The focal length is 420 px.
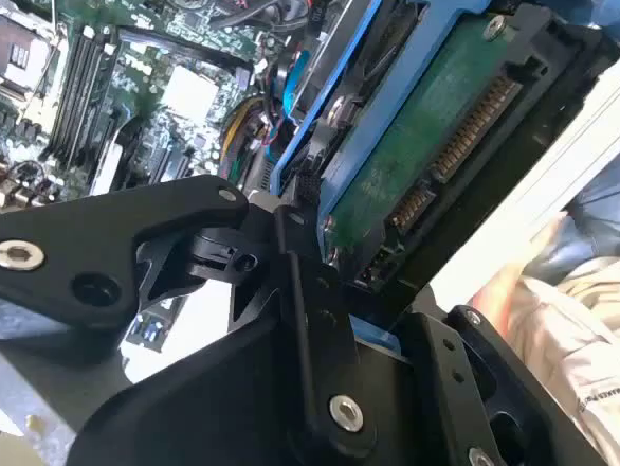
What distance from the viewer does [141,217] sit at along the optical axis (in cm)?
8.4

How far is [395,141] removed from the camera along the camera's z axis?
10.9 cm

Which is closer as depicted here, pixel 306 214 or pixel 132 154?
pixel 306 214

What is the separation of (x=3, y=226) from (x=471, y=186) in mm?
86

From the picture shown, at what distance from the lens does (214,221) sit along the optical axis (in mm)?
100

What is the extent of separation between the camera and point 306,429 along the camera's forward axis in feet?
0.196

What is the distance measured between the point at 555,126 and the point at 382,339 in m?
0.061

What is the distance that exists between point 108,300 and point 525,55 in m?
0.086

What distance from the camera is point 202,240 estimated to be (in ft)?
0.332

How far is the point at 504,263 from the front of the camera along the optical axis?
0.556 m

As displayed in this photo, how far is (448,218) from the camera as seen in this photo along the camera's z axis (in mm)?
92

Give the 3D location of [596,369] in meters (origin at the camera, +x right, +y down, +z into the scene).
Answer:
(0.418, 0.198, 0.598)

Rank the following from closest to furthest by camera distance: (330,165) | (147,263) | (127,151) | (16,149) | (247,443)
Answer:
(247,443), (147,263), (330,165), (127,151), (16,149)

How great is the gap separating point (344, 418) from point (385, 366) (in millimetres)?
28

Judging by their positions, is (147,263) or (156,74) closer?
(147,263)

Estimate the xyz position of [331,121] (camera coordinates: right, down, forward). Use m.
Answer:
(0.008, -0.040, 0.150)

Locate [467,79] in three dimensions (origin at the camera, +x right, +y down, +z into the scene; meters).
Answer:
(0.034, -0.033, 0.089)

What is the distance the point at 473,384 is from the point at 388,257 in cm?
3.3

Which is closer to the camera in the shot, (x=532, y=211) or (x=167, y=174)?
(x=167, y=174)

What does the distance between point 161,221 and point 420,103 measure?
0.068 m

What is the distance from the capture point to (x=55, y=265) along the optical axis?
0.065 metres

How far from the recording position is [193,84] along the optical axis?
1.342 feet

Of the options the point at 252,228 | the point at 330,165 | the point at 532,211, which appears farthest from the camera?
the point at 532,211
